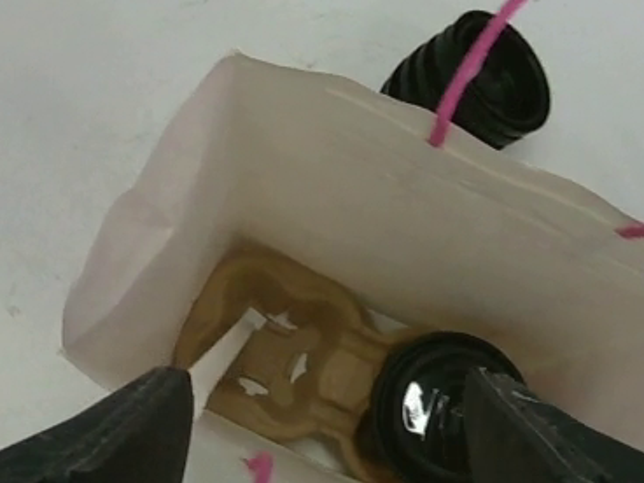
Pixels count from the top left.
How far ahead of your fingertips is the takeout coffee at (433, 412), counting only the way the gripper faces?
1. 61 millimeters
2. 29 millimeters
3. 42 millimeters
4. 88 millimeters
4. 88 millimeters
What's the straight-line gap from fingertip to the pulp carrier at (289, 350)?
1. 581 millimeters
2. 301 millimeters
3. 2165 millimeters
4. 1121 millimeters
2. 301 millimeters
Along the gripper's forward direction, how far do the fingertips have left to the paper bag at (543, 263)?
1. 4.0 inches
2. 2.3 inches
1. 4.0 inches
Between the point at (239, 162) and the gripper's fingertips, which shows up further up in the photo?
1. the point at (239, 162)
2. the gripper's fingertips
1. the point at (239, 162)
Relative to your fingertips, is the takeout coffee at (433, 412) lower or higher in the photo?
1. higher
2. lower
2. lower
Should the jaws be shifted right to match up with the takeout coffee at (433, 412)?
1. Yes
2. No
1. Yes
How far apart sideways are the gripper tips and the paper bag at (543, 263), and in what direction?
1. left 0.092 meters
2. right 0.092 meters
2. right 0.092 meters
